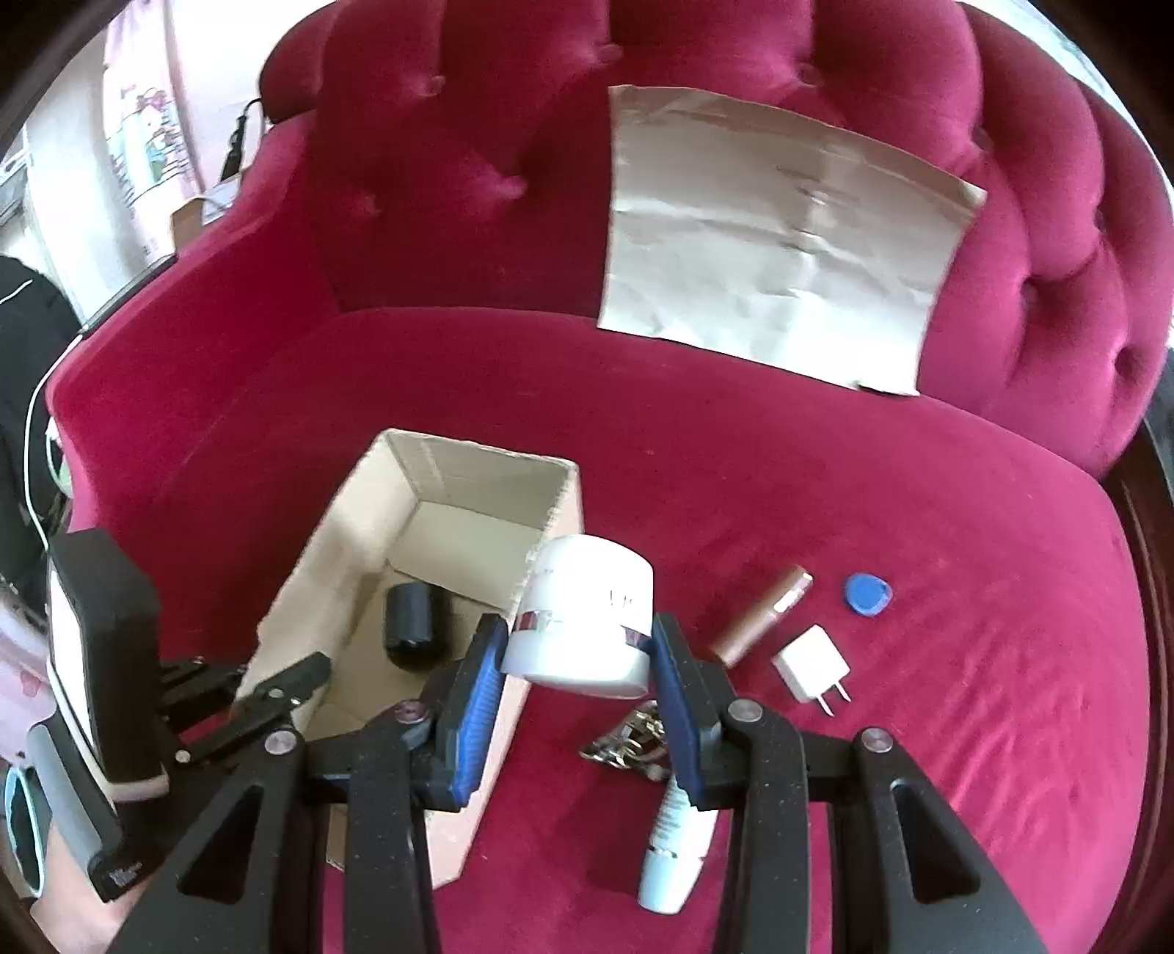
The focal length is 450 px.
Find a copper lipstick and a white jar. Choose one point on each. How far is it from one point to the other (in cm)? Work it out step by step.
Copper lipstick: pixel (759, 612), depth ≈ 22.7 cm
White jar: pixel (584, 623), depth ≈ 10.1 cm
Difference across the image ≈ 10.0 cm
Depth difference = 22.7 − 10.1 = 12.6 cm
Distance = √(difference across the image² + depth difference²) = √(10.0² + 12.6²) = 16.1 cm
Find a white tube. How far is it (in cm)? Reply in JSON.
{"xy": [673, 859], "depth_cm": 15.5}
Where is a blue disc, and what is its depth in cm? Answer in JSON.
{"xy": [868, 592], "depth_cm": 23.3}
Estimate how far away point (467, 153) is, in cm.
34.2
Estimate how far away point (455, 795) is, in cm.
6.2
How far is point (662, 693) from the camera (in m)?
0.092
